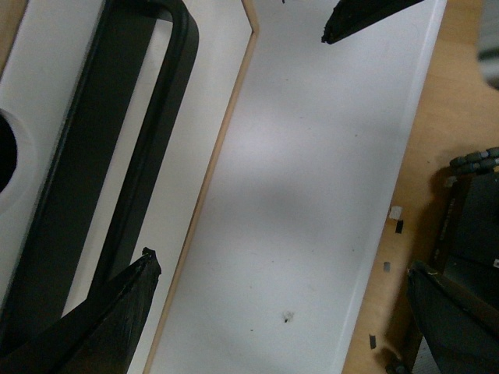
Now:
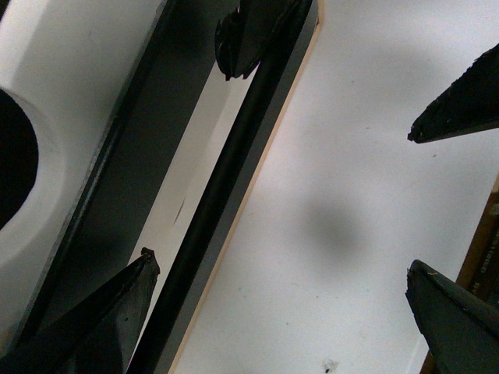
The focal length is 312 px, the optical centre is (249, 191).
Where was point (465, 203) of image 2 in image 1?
[382, 171]
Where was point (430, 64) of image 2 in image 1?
[347, 60]
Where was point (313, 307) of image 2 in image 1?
[271, 270]
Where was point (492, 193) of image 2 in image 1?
[401, 161]
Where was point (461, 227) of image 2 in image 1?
[381, 191]
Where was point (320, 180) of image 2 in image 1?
[266, 164]
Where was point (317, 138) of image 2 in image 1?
[262, 129]
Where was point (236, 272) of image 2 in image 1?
[204, 249]
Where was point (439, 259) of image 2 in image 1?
[366, 218]
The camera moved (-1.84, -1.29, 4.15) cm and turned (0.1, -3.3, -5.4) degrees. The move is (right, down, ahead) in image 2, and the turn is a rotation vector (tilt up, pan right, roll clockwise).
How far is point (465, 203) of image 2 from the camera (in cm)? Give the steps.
In image 1: (382, 171)
Lens distortion: small
Corrected for the turn = (382, 171) rotated by (-0.1, 3.3, 5.4) degrees = (405, 185)
Parallax in x = 405 − 465 = -60 px
Pixels from centre = 405 − 249 = 156 px
Depth = (focal length × move right − pixels from centre × move ahead) / parallax = (312 × (-1.84) − 156 × 4.15) / (-60) = (-574.08 − 647.4) / (-60) = -1221.48 / (-60) = 20.4 cm
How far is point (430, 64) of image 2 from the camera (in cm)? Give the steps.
In image 1: (347, 60)
Lens distortion: small
Corrected for the turn = (347, 60) rotated by (-0.1, 3.3, 5.4) degrees = (379, 69)
Parallax in x = 379 − 430 = -51 px
Pixels from centre = 379 − 249 = 130 px
Depth = (focal length × move right − pixels from centre × move ahead) / parallax = (312 × (-1.84) − 130 × 4.15) / (-51) = (-574.08 − 539.5) / (-51) = -1113.58 / (-51) = 21.8 cm
